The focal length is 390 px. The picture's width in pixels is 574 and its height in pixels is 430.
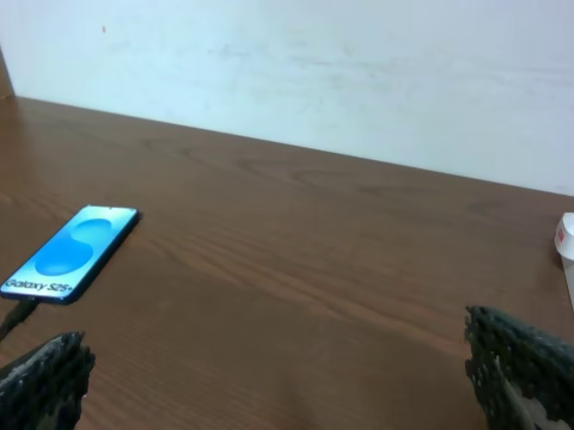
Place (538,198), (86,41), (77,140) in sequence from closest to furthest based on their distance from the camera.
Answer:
(538,198), (77,140), (86,41)

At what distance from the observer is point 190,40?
2.142 ft

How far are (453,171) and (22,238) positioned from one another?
0.583 metres

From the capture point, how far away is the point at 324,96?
0.613 m

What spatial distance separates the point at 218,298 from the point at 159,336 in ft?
0.206

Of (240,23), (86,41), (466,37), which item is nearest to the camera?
(466,37)

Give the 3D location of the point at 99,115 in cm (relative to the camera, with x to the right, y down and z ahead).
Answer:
(-39.4, -21.0, 78.9)

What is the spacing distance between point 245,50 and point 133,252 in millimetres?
391

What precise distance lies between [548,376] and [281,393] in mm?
235

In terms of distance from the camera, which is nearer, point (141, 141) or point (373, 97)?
point (373, 97)

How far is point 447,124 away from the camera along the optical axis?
56.8 centimetres

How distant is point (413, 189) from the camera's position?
555 millimetres

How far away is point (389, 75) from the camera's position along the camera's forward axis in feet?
1.850

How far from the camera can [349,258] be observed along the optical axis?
1.355ft

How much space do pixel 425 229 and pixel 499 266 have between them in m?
0.086

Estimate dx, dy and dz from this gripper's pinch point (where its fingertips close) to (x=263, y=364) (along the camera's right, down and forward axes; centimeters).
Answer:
(-1.2, 8.0, 20.0)

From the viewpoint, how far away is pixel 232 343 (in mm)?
310

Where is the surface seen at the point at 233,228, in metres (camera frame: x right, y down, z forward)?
(-0.062, 0.016, 0.450)

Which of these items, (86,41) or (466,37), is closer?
(466,37)

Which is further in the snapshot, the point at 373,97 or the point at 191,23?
the point at 191,23

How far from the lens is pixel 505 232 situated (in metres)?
0.467

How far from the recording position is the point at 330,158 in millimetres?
636

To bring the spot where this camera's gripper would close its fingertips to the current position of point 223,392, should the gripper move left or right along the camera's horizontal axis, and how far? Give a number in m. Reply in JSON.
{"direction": "left", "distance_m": 0.039}

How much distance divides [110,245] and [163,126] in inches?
15.96

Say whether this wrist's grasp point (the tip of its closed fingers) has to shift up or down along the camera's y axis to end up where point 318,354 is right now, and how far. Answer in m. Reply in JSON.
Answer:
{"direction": "down", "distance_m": 0.075}

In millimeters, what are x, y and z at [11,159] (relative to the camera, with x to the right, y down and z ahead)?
(-442, -89, 590)

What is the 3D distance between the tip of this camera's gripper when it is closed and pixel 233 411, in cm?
19.7
